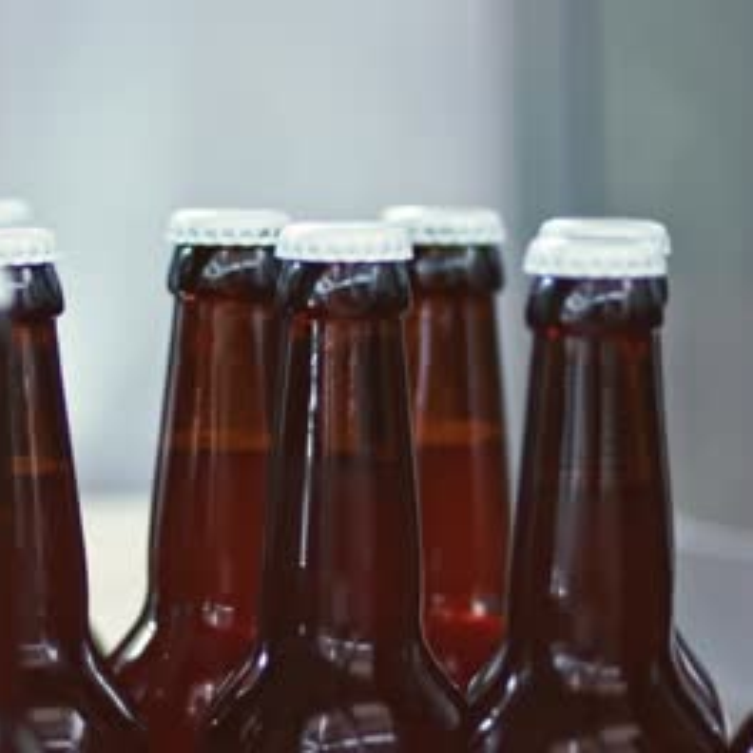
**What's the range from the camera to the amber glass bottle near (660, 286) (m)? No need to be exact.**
0.76 m

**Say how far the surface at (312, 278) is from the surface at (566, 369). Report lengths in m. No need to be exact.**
0.06 m

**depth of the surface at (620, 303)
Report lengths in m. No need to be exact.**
0.76 m

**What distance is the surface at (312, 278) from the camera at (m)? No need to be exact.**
0.78 m

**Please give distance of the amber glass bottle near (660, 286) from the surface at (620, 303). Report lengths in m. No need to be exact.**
0.01 m

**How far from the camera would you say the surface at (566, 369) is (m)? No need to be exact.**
0.77 m

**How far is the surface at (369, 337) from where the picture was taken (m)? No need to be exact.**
0.78 m

